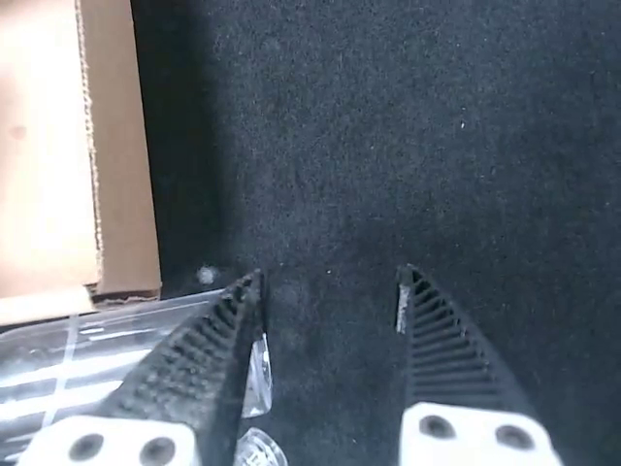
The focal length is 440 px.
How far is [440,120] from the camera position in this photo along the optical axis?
175 mm

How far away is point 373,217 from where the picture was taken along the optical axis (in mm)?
172

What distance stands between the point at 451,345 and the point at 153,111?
0.475 ft

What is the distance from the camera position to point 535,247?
16.8 centimetres

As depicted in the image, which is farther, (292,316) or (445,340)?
(292,316)

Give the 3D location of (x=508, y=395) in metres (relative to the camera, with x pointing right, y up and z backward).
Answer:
(0.039, -0.032, -0.085)

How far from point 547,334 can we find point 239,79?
15.5 centimetres

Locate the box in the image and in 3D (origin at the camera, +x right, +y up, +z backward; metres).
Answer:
(58,145), at (-0.099, 0.033, -0.177)

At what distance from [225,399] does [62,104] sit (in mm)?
149

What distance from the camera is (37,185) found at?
17.6 cm

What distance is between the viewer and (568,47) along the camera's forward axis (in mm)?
176

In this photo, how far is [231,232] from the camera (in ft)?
0.570

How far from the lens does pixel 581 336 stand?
16.4 cm

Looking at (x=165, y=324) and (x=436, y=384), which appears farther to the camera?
(x=165, y=324)

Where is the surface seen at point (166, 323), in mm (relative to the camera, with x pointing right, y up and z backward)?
(-49, -34, -155)

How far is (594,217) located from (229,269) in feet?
0.463

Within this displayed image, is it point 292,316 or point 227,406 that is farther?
point 292,316

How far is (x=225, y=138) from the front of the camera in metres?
0.178
